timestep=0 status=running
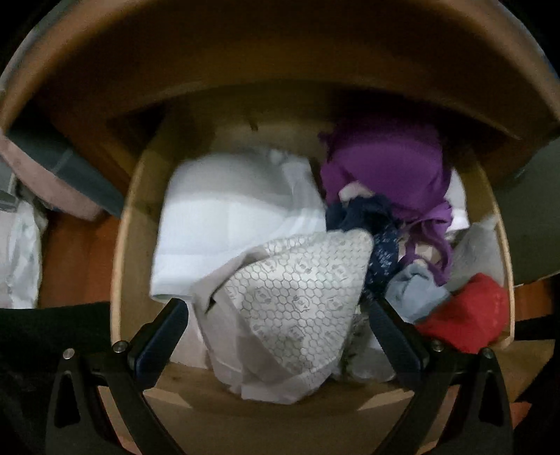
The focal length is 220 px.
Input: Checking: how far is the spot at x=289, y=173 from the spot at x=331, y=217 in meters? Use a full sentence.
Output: In the real scene, the spot at x=289, y=173 and the spot at x=331, y=217 are separated by 0.083 m, point to point.
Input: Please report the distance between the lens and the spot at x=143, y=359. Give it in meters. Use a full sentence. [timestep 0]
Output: The depth of the spot at x=143, y=359 is 0.061 m.
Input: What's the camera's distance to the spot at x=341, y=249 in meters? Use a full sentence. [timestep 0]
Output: From the lens, the spot at x=341, y=249 is about 0.182 m away.
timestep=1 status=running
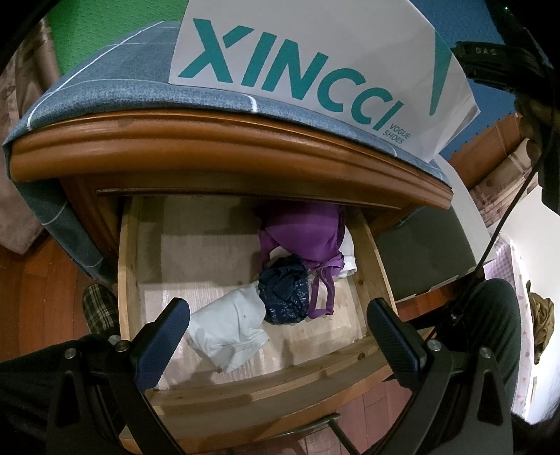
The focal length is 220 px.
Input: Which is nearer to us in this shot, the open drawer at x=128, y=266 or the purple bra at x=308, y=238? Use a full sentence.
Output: In this photo, of the open drawer at x=128, y=266 and the purple bra at x=308, y=238, the one closer to the camera is the open drawer.
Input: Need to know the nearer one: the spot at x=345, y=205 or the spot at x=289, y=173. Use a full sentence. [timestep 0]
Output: Depth-wise, of the spot at x=345, y=205 and the spot at x=289, y=173, the nearer is the spot at x=345, y=205.
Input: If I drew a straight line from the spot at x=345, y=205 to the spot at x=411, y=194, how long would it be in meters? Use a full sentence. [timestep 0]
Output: The straight-line distance between the spot at x=345, y=205 and the spot at x=411, y=194 is 0.081 m.
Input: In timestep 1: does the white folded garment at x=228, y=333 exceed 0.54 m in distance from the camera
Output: nope
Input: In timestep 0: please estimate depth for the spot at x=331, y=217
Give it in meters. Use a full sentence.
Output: The spot at x=331, y=217 is at a depth of 0.228 m.
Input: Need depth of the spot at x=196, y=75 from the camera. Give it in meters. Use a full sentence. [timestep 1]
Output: Along the camera's viewing axis, the spot at x=196, y=75 is 0.091 m out.
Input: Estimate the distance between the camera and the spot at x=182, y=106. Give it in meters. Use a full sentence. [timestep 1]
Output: The spot at x=182, y=106 has a depth from the camera of 0.086 m.
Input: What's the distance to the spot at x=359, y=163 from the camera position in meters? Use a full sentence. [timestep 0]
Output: From the lens, the spot at x=359, y=163 is about 0.221 m away.
